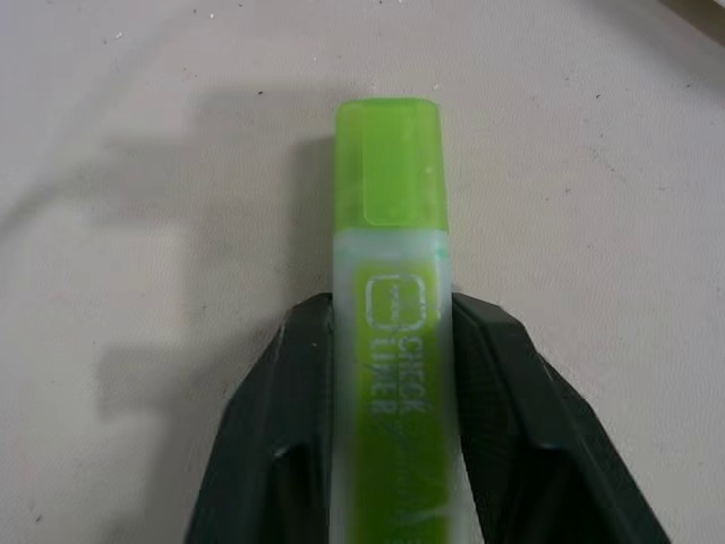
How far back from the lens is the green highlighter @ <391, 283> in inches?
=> Approx. 3.5 in
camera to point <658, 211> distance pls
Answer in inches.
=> Approx. 4.5 in
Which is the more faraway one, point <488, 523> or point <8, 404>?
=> Point <8, 404>
